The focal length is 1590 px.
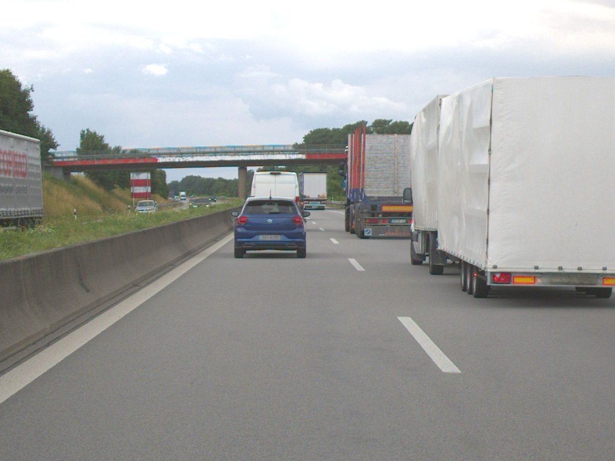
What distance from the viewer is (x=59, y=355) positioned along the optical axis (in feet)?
47.8

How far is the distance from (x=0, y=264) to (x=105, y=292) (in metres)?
5.40

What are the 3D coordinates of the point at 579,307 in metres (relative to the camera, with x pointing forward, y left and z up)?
(20.91, -3.57, -1.00)

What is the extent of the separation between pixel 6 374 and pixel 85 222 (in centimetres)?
1350

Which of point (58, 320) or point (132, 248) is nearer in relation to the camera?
point (58, 320)

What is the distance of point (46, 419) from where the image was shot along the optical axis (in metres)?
10.7

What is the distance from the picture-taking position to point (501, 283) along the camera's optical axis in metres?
22.0

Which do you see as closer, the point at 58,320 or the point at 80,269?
the point at 58,320

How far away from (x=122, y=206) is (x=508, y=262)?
12727 mm

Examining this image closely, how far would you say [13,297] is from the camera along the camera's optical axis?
15.4m

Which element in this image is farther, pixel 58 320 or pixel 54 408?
pixel 58 320

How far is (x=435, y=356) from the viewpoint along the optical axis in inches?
576

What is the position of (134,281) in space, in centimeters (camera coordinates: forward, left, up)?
(2436, 265, -78)

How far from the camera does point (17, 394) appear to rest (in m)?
11.8

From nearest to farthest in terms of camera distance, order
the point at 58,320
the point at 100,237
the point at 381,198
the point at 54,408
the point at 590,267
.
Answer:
the point at 54,408, the point at 58,320, the point at 590,267, the point at 100,237, the point at 381,198

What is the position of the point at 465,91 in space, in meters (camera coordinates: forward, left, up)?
(27.01, -2.69, 2.35)

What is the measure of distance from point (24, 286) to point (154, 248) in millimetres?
13237

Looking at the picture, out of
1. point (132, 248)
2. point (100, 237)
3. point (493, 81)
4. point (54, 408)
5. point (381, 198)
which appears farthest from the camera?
point (381, 198)

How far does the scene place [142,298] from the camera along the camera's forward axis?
2250 centimetres

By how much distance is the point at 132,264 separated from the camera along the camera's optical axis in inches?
998

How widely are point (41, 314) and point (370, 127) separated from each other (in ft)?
138

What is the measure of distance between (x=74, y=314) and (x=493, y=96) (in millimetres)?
7015

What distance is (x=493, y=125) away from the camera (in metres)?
21.9
